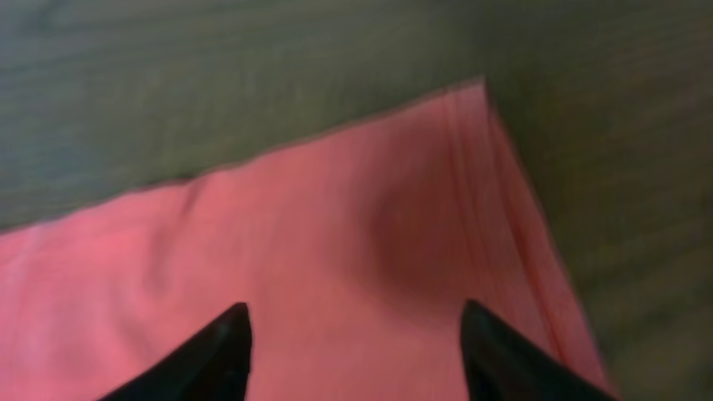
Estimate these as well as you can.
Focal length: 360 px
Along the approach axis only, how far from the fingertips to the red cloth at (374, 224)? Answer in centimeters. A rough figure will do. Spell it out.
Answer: eight centimetres
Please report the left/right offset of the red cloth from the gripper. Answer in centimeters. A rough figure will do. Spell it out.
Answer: one centimetre right
